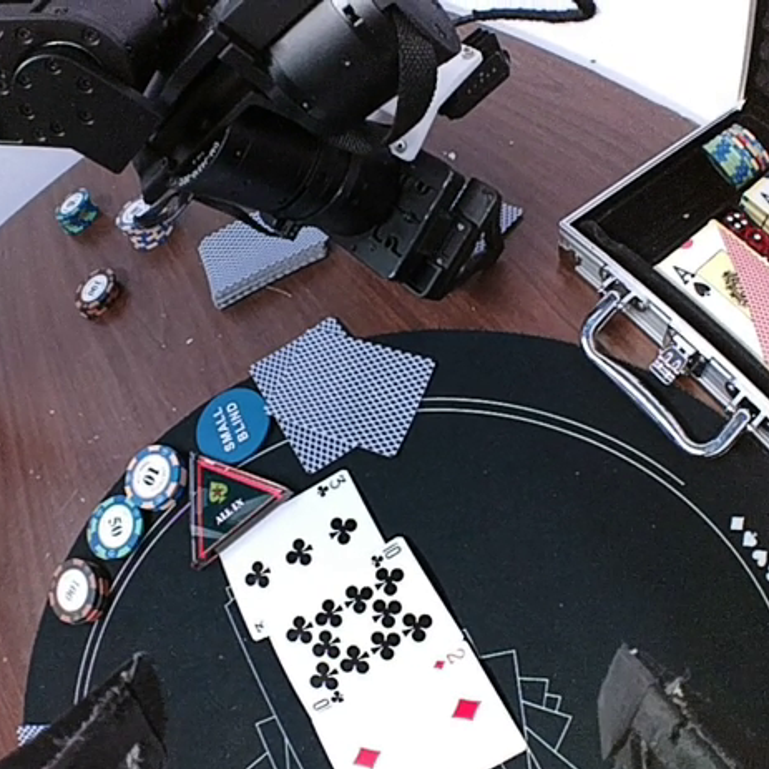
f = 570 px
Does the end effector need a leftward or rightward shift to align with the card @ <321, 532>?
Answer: left
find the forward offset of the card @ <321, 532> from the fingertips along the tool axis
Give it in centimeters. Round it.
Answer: approx. 17 centimeters
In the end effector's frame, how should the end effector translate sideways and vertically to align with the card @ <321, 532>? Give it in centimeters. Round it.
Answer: left by 3 centimeters, down by 9 centimeters
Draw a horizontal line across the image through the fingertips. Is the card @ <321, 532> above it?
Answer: yes
